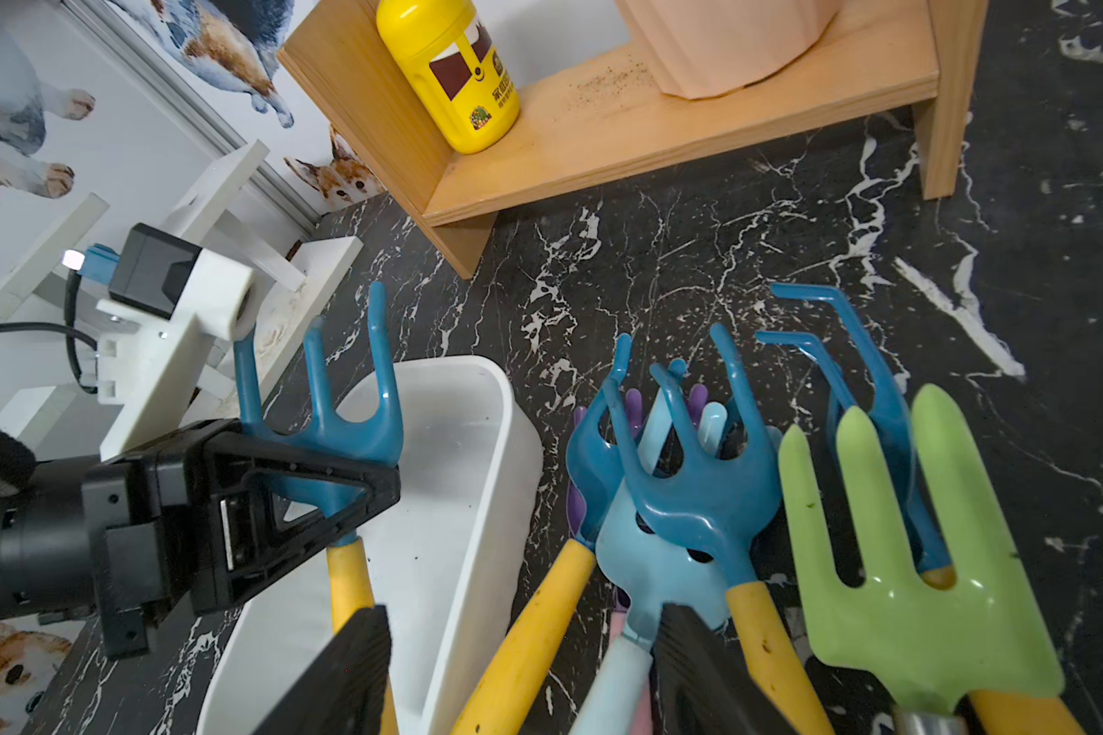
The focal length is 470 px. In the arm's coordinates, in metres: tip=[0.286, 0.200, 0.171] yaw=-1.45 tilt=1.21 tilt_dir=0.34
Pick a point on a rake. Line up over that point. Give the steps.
Rake: pixel (340, 447)
Where the gripper would land: (711, 709)
Gap right in the picture ≈ -0.135 m
Gap up in the picture ≈ 0.100 m
Picture right, in the arm's axes = (cos(yaw), sin(yaw)) = (cos(-1.45), sin(-1.45)) = (0.121, -0.993)
Picture up, in the arm's axes = (-sin(yaw), cos(yaw)) = (0.993, 0.121)
Move = gap right * picture right + gap up * picture up = -0.135 * (0.121, -0.993) + 0.100 * (0.993, 0.121) = (0.083, 0.146) m
New position = tip + move = (0.286, 0.200) + (0.083, 0.146) = (0.369, 0.346) m
Length of the move = sqrt(0.083^2 + 0.146^2) = 0.168 m
Lined up to begin with (within 0.02 m)? 0.168 >= 0.02, so no
